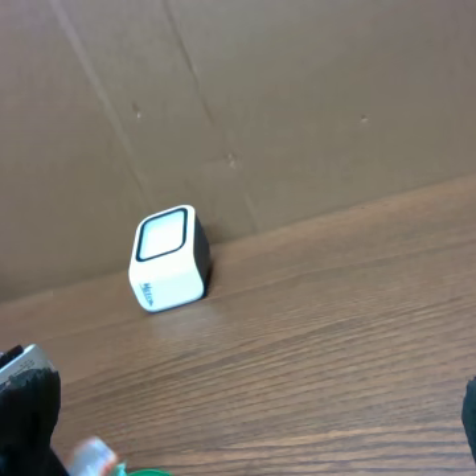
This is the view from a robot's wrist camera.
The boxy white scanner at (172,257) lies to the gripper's left.
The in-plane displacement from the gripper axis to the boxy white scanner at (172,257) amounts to 0.111 m left and 0.171 m down.
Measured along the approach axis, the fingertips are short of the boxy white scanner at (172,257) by 0.396 m.
